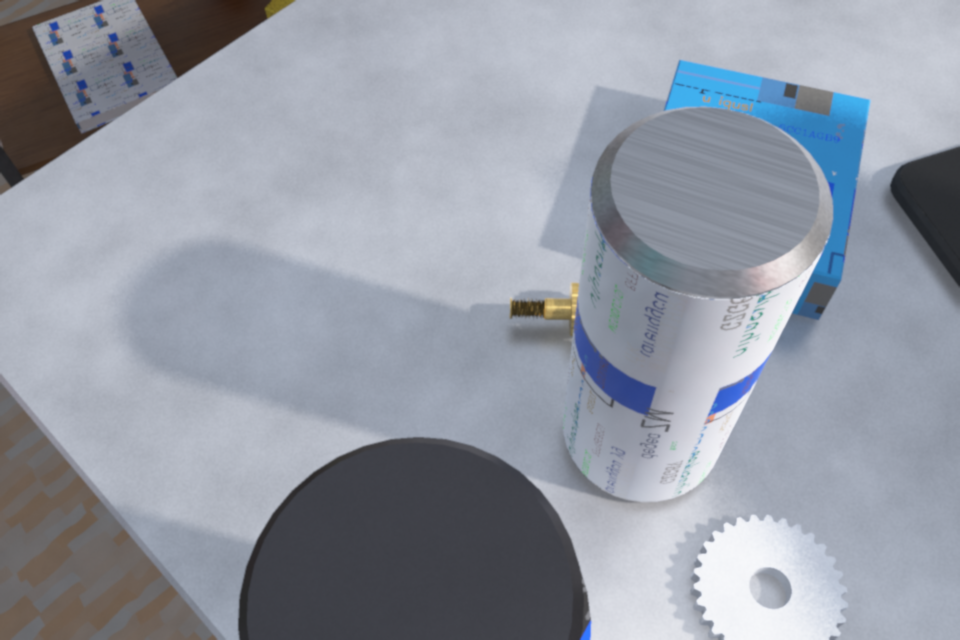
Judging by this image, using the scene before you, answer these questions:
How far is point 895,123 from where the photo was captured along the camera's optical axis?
0.39m

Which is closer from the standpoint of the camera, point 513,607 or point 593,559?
point 513,607

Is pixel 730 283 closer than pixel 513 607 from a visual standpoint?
No

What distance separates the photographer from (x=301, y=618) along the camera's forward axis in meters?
0.16

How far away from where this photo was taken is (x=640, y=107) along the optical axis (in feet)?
1.29

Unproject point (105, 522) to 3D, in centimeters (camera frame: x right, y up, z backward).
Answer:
(-47.2, -25.5, -117.6)

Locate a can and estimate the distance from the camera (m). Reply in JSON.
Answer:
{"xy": [684, 291], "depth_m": 0.195}

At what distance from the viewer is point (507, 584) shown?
15.9 centimetres

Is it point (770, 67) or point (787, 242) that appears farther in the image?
point (770, 67)

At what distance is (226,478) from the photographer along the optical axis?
0.32 m

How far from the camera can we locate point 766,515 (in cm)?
29.6

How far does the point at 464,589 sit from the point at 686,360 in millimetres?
86

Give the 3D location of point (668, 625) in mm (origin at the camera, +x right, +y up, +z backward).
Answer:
(58, -94, -286)

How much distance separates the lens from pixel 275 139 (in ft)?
1.28

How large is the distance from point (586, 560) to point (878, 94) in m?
0.24

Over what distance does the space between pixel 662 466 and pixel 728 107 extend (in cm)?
15.3

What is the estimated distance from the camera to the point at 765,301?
7.80 inches

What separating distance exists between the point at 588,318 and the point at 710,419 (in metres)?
0.05
